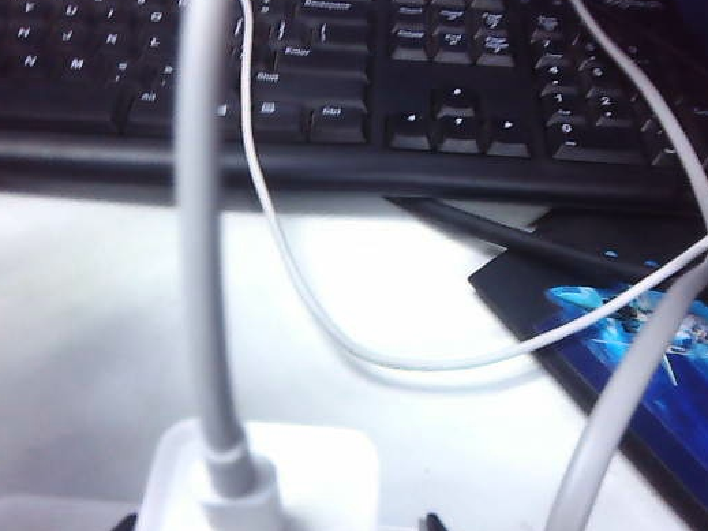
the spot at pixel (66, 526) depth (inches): 6
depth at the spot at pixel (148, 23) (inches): 11
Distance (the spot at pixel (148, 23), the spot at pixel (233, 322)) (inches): 6
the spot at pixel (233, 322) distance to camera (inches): 9
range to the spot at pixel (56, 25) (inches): 11
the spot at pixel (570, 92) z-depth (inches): 10
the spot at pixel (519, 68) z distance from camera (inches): 11
